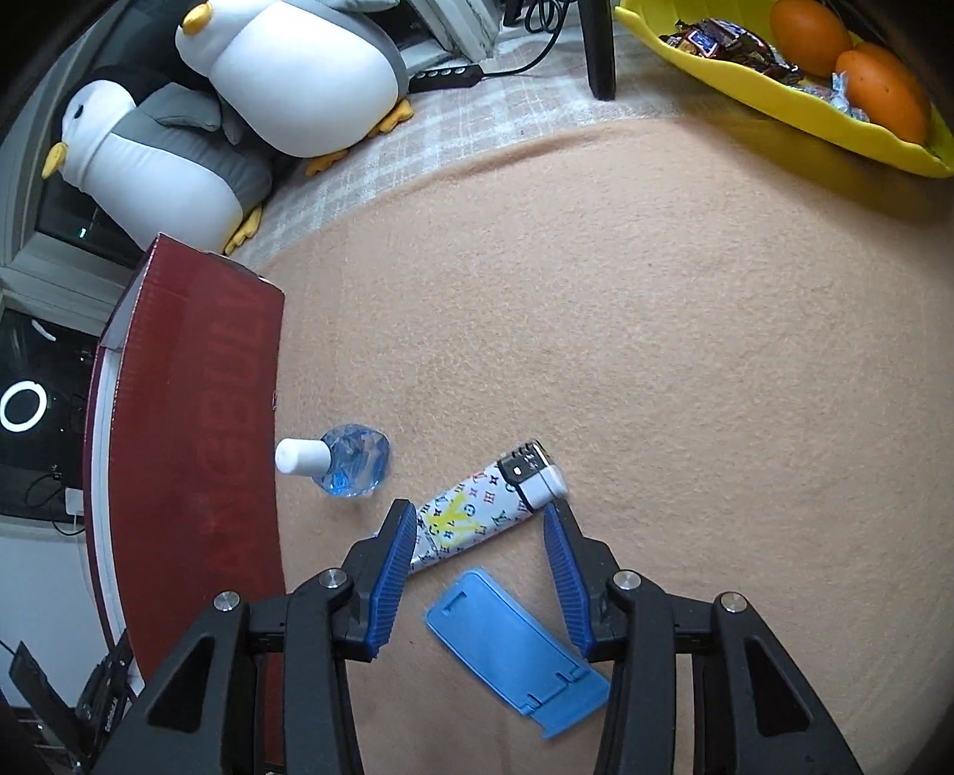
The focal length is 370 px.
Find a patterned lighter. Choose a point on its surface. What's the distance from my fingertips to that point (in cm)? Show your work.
Where the fingertips would meet: at (481, 515), depth ≈ 12.9 cm
Patterned lighter: at (495, 499), depth ≈ 12.7 cm
Forward = object depth - fingertip depth = 12.7 - 12.9 = -0.2 cm
Right of the fingertips ≈ 0.5 cm
Down from the fingertips ≈ -0.7 cm
Distance = √(forward² + right² + down²) = √((-0.2)² + 0.5² + (-0.7)²) = 0.9 cm
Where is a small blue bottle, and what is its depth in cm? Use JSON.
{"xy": [346, 464], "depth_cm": 13.3}
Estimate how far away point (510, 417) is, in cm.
14.1
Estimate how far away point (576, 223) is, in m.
0.142
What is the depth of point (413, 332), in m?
0.165
